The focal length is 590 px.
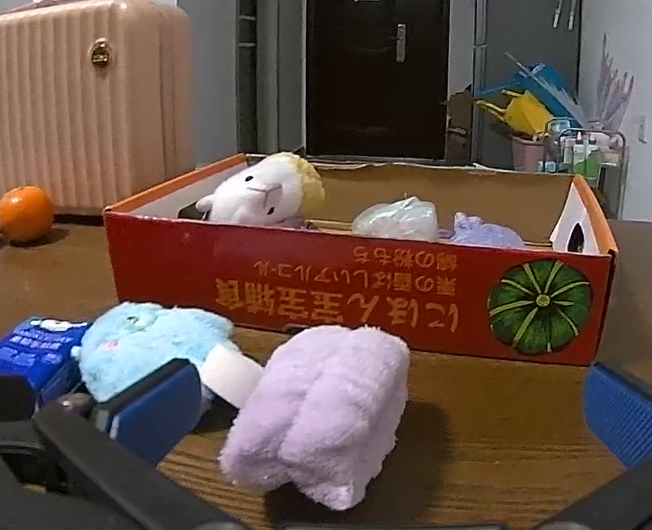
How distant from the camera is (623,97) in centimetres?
190.3

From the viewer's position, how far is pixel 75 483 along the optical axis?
7.5cm

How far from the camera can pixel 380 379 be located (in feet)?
0.740

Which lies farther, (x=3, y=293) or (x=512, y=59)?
(x=512, y=59)

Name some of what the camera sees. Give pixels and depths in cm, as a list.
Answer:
- red cardboard box [362,289]: 34.3 cm
- fluffy lilac plush roll [318,412]: 20.4 cm

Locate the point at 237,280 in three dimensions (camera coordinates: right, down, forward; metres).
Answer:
(-0.056, 0.010, 0.368)

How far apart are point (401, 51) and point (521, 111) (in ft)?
7.651

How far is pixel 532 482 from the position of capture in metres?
0.232

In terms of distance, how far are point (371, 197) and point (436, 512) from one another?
0.374 m

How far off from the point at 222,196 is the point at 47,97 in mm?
300

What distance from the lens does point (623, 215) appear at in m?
1.891

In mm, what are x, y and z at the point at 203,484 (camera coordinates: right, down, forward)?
(-54, 95, 240)

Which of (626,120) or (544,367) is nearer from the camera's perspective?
(544,367)

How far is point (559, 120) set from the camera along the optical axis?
2210 mm

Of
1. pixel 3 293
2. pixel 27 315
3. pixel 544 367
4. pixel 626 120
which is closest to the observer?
pixel 544 367

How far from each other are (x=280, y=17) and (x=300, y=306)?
4.129m

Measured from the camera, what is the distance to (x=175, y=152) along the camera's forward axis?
2.090 ft

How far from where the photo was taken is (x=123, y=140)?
22.15 inches
